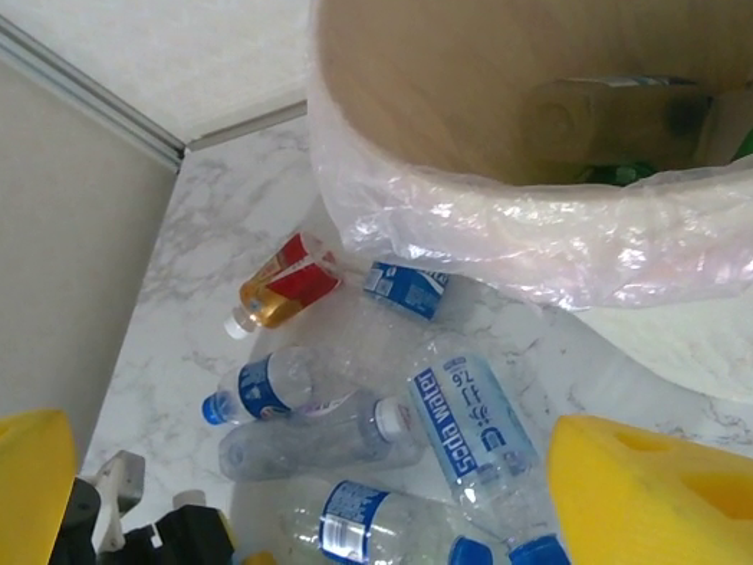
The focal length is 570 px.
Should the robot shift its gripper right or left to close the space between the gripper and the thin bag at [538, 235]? right
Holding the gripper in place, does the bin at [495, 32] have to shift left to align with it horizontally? yes
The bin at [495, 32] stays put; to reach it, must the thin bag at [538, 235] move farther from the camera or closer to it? farther
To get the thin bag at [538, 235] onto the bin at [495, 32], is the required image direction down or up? up
